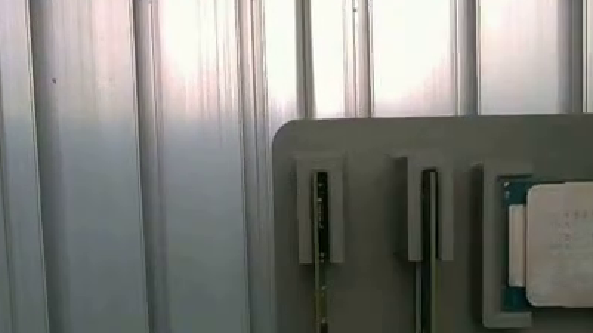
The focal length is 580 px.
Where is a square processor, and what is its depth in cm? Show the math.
Location: (584, 234)
Edge pixels: (586, 182), (586, 307)
Apparent size = 307 − 182 = 125 px
Physical size ≈ 4.3 cm
Depth = focal length × physical size ÷ apparent size = 580 × 4.3 ÷ 125 = 20.0 cm
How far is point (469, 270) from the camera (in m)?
0.212
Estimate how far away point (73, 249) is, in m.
0.229
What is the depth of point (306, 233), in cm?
19.3
